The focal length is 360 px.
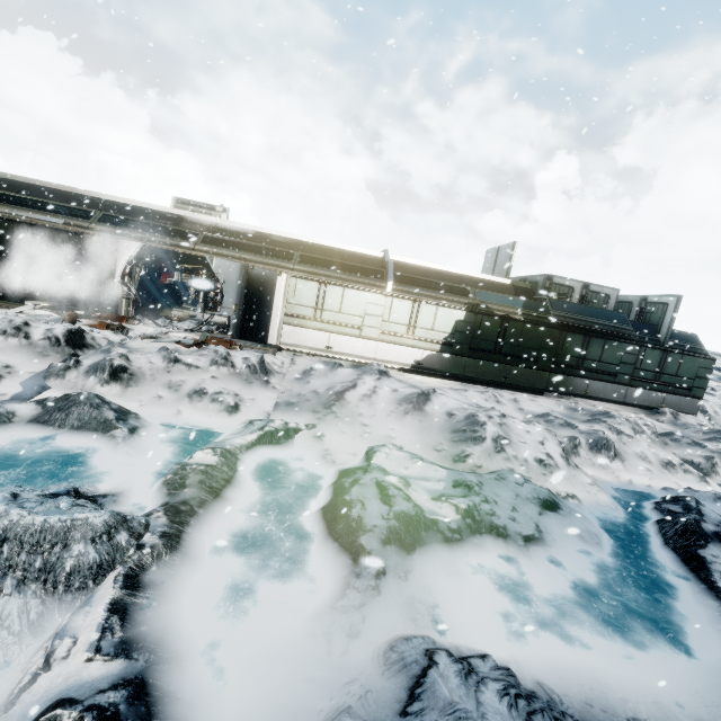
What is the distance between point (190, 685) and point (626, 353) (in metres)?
17.4

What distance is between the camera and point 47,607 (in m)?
3.40

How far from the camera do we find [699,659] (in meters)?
4.41

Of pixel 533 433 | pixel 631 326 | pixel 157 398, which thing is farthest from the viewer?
pixel 631 326

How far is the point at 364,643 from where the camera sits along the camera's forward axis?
372 cm

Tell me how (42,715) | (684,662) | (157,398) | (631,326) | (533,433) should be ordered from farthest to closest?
1. (631,326)
2. (533,433)
3. (157,398)
4. (684,662)
5. (42,715)

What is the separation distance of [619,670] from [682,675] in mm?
782

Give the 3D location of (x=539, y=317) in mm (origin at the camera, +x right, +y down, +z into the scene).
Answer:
(7302, -1774, 14742)

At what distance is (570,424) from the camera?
35.9 feet

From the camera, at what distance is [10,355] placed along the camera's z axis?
848 centimetres

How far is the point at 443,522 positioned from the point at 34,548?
16.8 ft

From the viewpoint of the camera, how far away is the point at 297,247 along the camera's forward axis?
15.2 m

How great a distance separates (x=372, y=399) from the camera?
10.1 m

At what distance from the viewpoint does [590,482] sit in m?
8.65

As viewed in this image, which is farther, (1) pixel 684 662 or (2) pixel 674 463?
(2) pixel 674 463

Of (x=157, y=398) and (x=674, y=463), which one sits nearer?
(x=157, y=398)

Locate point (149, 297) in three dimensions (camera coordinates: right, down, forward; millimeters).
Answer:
(-12643, -3742, 21578)

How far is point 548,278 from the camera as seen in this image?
16.0 meters

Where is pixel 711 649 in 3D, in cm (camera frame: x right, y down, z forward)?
(454, 374, 466)

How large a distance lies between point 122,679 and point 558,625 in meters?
4.90

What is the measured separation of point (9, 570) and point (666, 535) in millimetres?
9864

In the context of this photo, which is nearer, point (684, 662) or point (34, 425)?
point (684, 662)

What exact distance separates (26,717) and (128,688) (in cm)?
64
